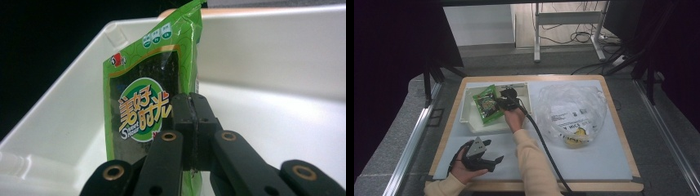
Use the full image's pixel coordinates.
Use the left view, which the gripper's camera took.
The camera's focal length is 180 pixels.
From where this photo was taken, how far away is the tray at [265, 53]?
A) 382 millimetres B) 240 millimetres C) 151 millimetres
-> C) 151 millimetres
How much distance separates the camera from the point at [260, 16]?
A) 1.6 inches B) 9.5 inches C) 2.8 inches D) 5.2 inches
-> D) 5.2 inches
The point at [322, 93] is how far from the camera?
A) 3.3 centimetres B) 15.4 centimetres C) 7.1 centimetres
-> B) 15.4 centimetres
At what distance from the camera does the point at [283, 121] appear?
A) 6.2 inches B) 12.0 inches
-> A) 6.2 inches
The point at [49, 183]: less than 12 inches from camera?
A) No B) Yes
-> B) Yes
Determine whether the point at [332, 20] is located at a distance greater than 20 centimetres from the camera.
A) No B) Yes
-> A) No
